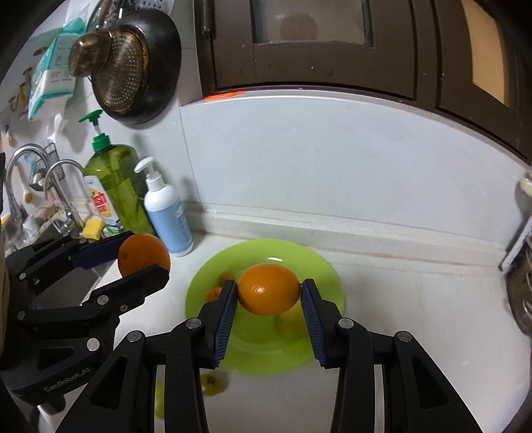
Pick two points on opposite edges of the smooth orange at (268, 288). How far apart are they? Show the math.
Actual size ≈ 3.1 cm
Endpoints: (268, 263), (268, 315)
Apparent size = 315 − 263 = 52 px
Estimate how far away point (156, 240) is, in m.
0.128
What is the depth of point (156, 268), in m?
0.111
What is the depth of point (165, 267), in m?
0.126
